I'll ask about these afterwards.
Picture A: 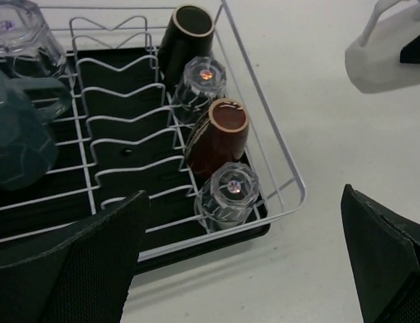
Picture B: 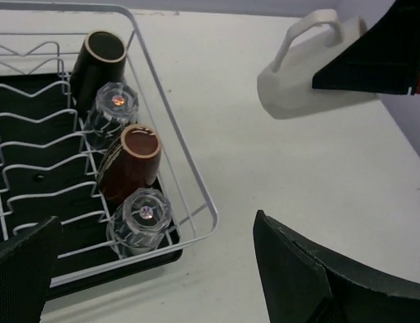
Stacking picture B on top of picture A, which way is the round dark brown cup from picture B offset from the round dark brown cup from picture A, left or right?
Left
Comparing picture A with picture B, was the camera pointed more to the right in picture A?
No
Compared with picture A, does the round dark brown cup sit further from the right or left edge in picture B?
Right
